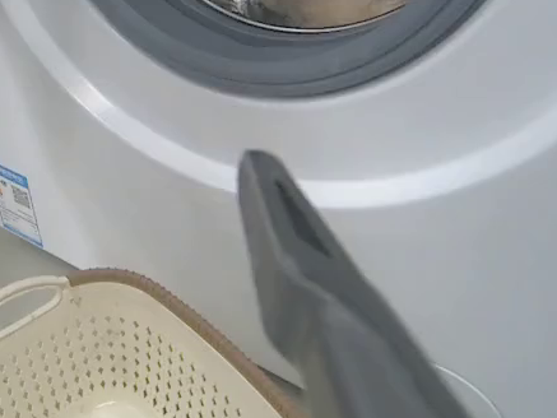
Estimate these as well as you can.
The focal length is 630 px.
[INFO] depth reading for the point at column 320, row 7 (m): 0.566
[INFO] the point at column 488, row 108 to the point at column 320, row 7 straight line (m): 0.222
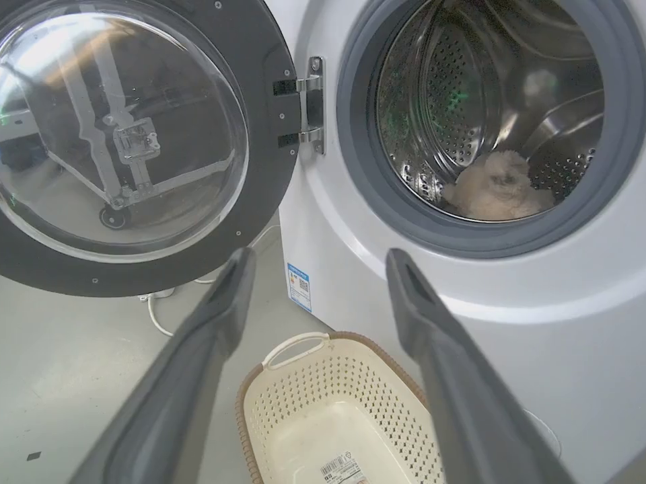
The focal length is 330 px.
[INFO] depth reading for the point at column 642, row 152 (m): 0.274
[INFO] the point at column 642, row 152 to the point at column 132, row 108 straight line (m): 0.483
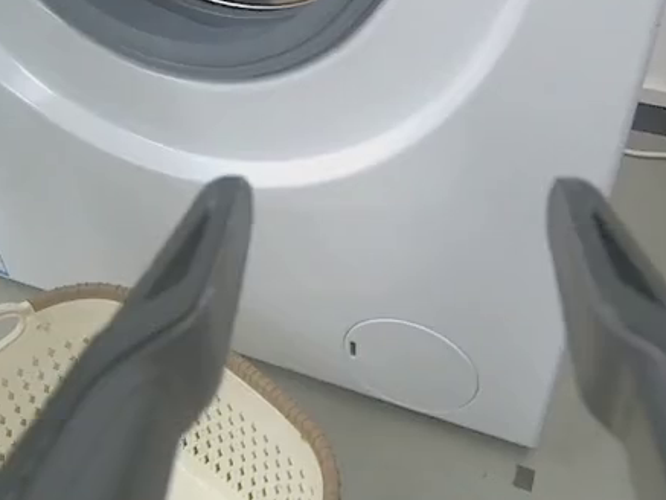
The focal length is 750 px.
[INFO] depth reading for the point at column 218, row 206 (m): 0.102
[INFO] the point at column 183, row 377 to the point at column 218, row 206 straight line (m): 0.025
